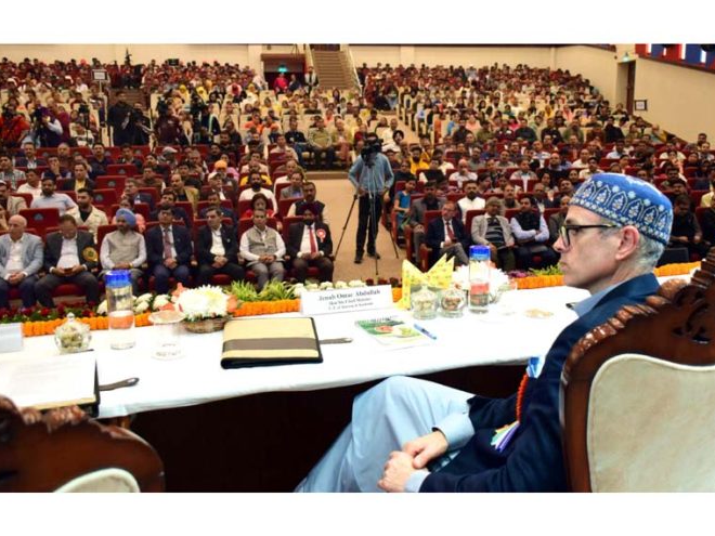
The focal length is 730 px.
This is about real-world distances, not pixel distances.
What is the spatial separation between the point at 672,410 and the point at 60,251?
5.35m

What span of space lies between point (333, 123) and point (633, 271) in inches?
519

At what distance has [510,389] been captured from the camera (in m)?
2.72

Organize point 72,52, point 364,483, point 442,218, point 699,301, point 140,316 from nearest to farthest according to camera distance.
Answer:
point 699,301 → point 364,483 → point 140,316 → point 442,218 → point 72,52

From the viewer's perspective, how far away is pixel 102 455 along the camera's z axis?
763 millimetres

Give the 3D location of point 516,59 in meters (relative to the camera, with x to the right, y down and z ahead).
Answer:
(4.92, -6.49, 22.58)

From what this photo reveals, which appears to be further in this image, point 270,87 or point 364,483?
point 270,87

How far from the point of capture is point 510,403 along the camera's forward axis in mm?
1911

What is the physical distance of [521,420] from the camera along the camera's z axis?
1678 mm

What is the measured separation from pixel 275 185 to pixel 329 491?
627 cm

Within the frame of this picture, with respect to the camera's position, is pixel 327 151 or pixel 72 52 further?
pixel 72 52

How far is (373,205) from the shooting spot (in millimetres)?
6915

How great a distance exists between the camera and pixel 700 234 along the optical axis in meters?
6.78

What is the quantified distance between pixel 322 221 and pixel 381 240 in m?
1.97

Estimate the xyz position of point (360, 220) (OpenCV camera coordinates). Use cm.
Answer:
(3, -49, 745)

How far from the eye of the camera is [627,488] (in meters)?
1.18

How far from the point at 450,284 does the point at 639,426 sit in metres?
1.74

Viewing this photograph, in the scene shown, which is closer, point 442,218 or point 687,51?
point 442,218

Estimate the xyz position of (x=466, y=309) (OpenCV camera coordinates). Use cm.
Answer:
(43, 16, 289)

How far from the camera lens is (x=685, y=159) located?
9.89 metres

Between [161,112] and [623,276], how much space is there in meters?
11.8

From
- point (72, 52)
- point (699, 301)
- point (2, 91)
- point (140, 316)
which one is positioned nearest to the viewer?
point (699, 301)

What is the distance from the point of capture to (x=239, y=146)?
11023mm
